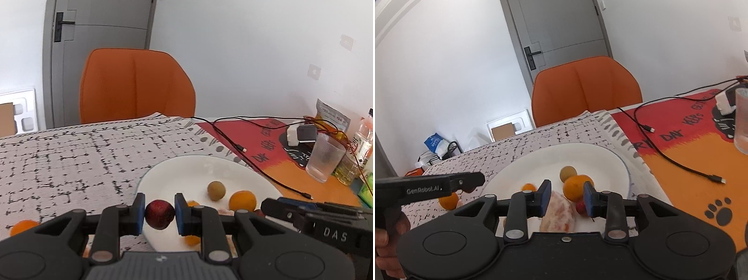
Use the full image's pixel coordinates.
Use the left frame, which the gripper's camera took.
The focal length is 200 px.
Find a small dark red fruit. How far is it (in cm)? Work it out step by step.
Pixel: (159, 214)
Edges: (147, 204), (170, 223)
Apparent size = sqrt((170 - 147)^2 + (223 - 204)^2) = 30 px
Real size ≈ 1.9 cm
Distance = focal length * real size / apparent size = 200 * 1.9 / 30 = 12.7 cm
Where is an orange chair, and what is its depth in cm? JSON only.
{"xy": [135, 86], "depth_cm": 73.1}
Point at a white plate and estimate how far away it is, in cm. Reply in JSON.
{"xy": [189, 162], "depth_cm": 29.3}
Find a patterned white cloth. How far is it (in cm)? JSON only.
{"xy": [55, 164], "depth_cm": 28.5}
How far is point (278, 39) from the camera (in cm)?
65.4
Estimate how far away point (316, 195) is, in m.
0.322
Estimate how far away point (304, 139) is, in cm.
48.5
